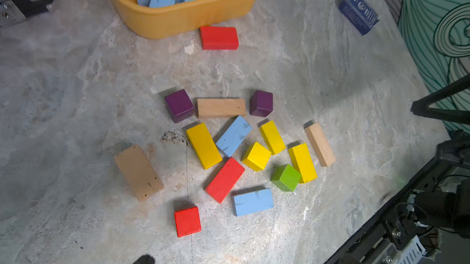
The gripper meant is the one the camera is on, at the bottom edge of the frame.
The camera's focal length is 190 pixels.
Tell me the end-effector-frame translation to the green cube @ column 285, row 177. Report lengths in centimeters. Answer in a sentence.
Using the gripper's own axes, the move from the fingertips to the green cube @ column 285, row 177 is 6.1 cm to the right, 7.4 cm down and 18.1 cm forward.

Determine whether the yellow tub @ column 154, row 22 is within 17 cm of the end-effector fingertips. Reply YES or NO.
NO.

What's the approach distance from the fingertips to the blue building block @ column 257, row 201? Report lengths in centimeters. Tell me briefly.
Approximately 16.3 cm.

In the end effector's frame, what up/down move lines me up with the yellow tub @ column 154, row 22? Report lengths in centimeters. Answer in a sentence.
In the tool frame, the vertical correction needed to align with the yellow tub @ column 154, row 22 is 11.9 cm up.

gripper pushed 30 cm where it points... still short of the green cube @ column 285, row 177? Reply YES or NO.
NO.

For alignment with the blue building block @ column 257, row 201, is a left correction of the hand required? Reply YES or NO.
NO.

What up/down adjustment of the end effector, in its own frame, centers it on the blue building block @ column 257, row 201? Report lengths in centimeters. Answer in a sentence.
The up/down offset of the blue building block @ column 257, row 201 from the tool axis, in the end effector's frame, is 10.2 cm down.

